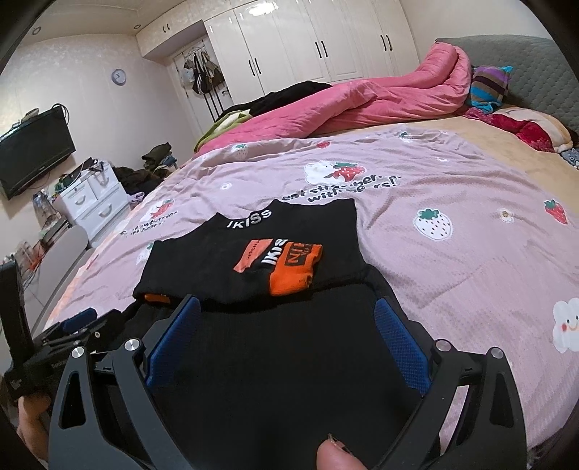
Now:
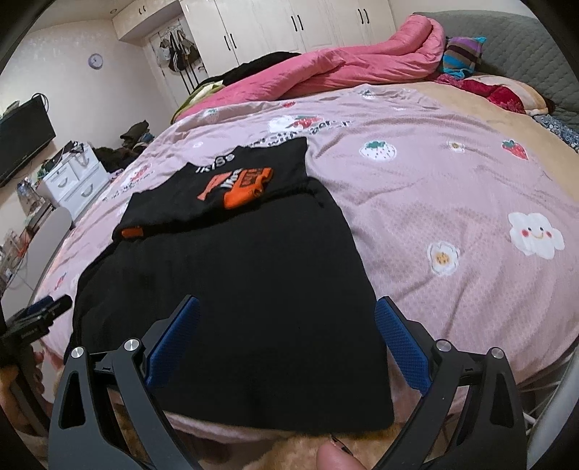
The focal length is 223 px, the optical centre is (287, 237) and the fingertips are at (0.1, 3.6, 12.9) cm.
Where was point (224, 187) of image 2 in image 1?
[267, 263]
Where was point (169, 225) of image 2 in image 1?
[201, 302]
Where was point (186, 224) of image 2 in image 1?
[222, 306]
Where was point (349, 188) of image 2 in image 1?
[412, 284]
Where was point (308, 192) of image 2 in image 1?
[366, 284]
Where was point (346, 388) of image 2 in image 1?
out of view
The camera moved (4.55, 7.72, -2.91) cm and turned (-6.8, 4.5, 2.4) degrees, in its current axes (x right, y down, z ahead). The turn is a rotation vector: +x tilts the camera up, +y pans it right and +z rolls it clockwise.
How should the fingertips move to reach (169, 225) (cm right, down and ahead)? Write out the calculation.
In image 1: (201, 302)
Lens distortion: too large to triangulate
Depth ≈ 29.8 cm
Right of the camera ≈ -17.6 cm
Down from the camera ≈ -1.8 cm
Offset = (right, down, depth) - fingertips = (-17.6, -1.8, 29.8) - (0.1, 3.6, 12.9) = (-17.7, -5.4, 16.9) cm
Between the fingers? no
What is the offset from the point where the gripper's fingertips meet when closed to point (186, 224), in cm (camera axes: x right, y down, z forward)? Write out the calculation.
In image 1: (222, 306)
Lens distortion: too large to triangulate
Depth ≈ 29.2 cm
Right of the camera ≈ -14.4 cm
Down from the camera ≈ -1.9 cm
Offset = (right, down, depth) - fingertips = (-14.4, -1.9, 29.2) - (0.1, 3.6, 12.9) = (-14.5, -5.5, 16.3) cm
Between the fingers? no
